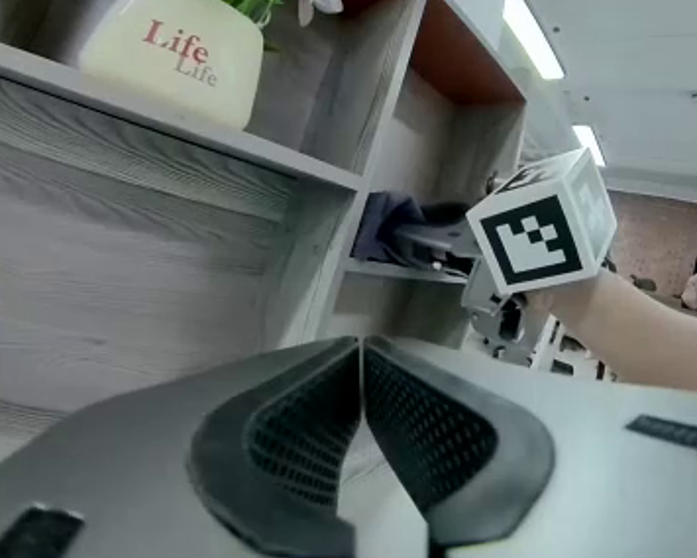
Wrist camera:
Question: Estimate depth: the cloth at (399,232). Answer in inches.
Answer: roughly 10.2 in

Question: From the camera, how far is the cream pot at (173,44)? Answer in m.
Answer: roughly 0.119 m

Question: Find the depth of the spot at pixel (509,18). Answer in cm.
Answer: roughly 118.0 cm

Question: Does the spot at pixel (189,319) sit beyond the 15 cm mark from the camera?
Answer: yes

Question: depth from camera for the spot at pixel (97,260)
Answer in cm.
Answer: roughly 24.1 cm

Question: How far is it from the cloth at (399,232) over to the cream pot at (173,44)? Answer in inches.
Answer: roughly 8.7 in

